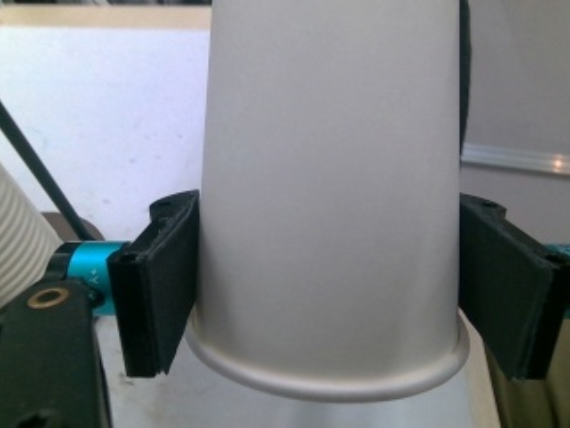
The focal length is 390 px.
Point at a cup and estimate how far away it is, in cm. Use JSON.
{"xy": [328, 179], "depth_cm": 7.8}
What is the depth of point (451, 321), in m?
0.089
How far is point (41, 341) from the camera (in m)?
0.055
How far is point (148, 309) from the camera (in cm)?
7.3
